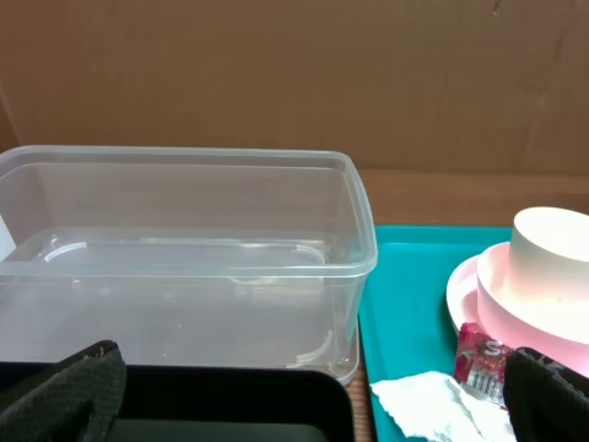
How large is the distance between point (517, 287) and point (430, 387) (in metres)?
0.104

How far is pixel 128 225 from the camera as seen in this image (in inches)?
16.46

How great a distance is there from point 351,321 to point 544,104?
49.3cm

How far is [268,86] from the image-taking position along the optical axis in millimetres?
573

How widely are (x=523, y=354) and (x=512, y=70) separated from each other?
0.569 meters

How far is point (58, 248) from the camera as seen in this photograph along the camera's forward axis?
0.414 m

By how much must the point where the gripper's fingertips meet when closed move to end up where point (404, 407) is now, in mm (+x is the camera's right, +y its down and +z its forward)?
(65, 84, 152)

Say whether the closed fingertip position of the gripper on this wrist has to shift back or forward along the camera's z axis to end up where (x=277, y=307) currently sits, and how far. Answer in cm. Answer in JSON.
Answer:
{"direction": "forward", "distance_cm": 17.7}

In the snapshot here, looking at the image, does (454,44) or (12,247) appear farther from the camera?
(454,44)

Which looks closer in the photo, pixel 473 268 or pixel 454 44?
pixel 473 268

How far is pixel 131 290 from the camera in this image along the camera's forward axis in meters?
0.282

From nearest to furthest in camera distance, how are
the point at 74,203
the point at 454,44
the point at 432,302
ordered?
the point at 432,302
the point at 74,203
the point at 454,44

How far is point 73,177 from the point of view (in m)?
0.394

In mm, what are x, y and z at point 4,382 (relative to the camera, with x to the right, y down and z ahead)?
(-179, 100, 254)

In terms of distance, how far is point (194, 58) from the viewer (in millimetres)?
563

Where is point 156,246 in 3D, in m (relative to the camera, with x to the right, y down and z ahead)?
(-0.142, 0.026, 0.420)

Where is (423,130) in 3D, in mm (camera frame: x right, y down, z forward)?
(194, -135, 587)

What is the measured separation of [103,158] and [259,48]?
0.276 meters

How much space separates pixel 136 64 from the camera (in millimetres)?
575

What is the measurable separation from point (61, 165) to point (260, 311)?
25.3cm

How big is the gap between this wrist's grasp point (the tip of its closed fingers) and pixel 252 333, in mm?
211

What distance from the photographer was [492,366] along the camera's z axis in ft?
0.787

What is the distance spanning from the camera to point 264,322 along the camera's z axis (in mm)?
289

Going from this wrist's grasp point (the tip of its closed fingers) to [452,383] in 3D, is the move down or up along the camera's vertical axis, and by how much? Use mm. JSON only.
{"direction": "down", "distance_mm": 74}

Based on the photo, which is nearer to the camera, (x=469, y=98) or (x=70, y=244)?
(x=70, y=244)

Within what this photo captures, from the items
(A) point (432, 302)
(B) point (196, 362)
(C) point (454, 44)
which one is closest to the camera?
(B) point (196, 362)
